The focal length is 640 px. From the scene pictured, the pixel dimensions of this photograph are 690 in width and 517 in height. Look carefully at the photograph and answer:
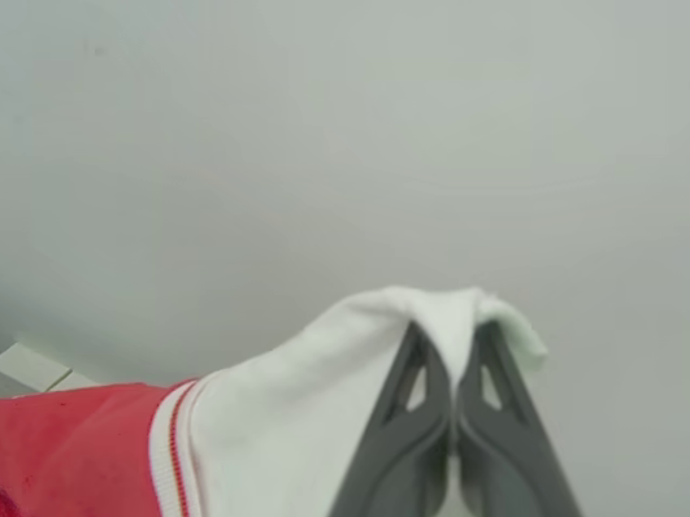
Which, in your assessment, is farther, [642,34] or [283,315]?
[283,315]

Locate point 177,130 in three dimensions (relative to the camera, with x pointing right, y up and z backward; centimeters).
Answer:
(-11.7, 9.0, -47.8)

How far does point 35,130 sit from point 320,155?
0.835ft

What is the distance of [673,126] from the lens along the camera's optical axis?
12.64 inches

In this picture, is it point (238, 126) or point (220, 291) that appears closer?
point (238, 126)

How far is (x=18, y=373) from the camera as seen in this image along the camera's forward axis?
2.337ft

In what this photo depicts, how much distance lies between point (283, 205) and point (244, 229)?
4.5 centimetres

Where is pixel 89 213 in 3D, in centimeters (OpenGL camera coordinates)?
(-21.2, 3.7, -56.9)

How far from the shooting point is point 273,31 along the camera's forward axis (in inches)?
15.86

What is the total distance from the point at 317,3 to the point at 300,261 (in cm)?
18.8

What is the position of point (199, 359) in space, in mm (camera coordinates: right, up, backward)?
(-134, -95, -614)

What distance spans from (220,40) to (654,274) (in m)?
0.311

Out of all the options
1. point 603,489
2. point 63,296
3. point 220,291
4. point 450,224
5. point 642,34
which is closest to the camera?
point 642,34

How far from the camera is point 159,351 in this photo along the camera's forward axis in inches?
25.06

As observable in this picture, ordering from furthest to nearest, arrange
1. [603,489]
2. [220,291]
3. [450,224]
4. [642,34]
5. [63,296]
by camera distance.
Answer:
[63,296]
[220,291]
[603,489]
[450,224]
[642,34]

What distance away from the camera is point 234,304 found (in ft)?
1.805

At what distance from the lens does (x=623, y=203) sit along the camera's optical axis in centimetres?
35.5

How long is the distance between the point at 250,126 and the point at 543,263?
0.714ft

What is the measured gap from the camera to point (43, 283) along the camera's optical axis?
66.0cm

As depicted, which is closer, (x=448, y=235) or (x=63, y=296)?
(x=448, y=235)

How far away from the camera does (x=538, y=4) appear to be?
1.064 ft

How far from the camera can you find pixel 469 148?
0.382 m

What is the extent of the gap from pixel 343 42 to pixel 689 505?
42.2 centimetres
